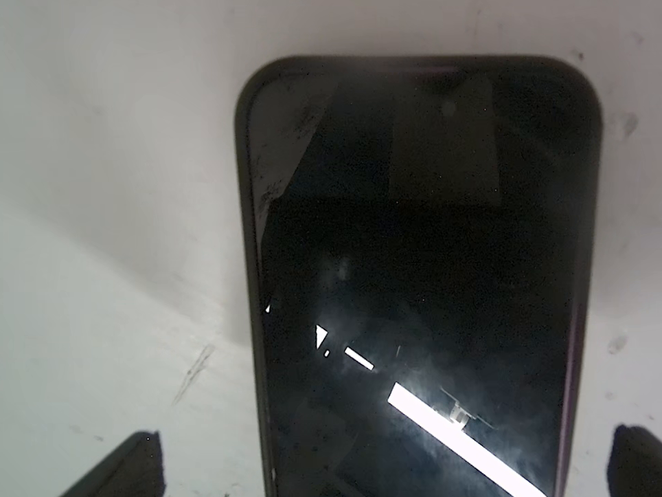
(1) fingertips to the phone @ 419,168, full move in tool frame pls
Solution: 0.2 inches right; 1.9 inches up; 1.1 inches forward
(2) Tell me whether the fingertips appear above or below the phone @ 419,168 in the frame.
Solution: below
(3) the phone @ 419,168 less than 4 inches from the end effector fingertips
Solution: yes
